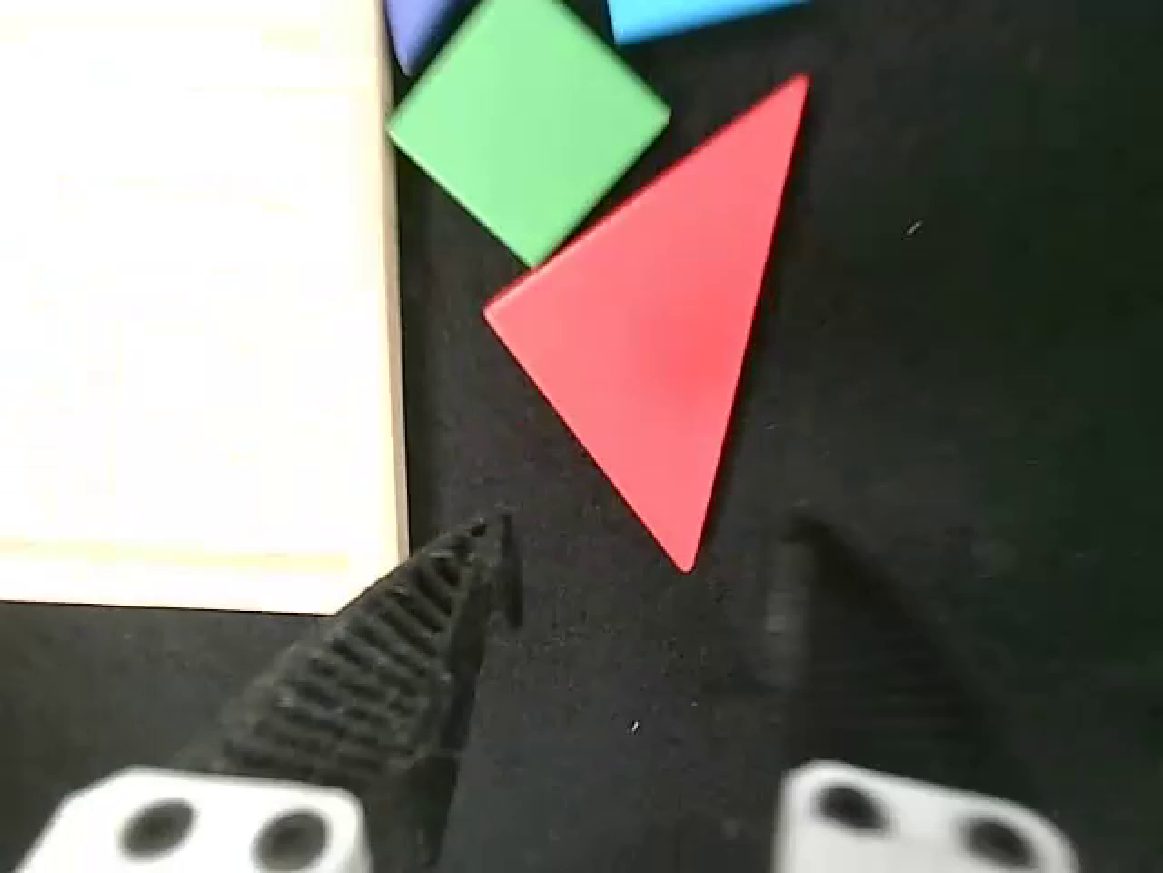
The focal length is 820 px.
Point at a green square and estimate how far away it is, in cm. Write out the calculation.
Location: (529, 119)
Edge pixels: (452, 198), (600, 37)
Size in the image = √((600 - 452)² + (198 - 37)²) = 219 px
Physical size ≈ 3.8 cm
Depth = focal length × physical size / size in the image = 820 × 3.8 / 219 = 14.2 cm
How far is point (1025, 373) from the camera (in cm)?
16.3
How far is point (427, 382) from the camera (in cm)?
16.9
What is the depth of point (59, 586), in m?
0.18
